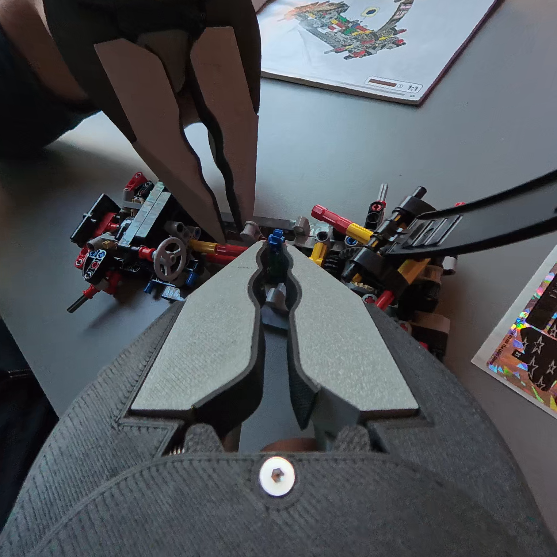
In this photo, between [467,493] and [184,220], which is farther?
[184,220]

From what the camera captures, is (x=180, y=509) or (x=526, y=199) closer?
(x=180, y=509)

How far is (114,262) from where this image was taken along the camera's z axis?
19.8 centimetres

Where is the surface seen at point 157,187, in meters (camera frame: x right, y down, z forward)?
(-0.082, -0.062, 0.198)

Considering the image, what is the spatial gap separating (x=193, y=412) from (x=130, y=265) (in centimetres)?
16.3

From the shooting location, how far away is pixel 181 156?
14.1 centimetres

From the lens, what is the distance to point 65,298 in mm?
225

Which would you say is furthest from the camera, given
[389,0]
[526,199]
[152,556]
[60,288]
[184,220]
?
[389,0]

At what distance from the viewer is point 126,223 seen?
206 millimetres

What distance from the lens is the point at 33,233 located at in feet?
0.892

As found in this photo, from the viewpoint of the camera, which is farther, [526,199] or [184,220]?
[184,220]

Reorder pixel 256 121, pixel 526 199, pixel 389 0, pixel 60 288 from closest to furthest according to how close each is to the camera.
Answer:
pixel 526 199
pixel 256 121
pixel 60 288
pixel 389 0

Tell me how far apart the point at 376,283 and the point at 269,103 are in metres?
0.233

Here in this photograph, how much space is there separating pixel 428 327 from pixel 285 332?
2.96 inches

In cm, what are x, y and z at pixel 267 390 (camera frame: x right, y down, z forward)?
(-0.7, 6.1, 16.0)

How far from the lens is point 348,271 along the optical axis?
0.131 meters

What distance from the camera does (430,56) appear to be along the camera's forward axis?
249mm

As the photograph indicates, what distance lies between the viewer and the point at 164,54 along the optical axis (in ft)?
0.475

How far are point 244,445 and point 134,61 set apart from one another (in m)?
0.188

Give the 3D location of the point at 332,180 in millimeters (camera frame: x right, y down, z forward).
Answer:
(39, -72, 216)

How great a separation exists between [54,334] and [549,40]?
0.436m

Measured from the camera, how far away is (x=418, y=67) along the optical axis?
246 millimetres
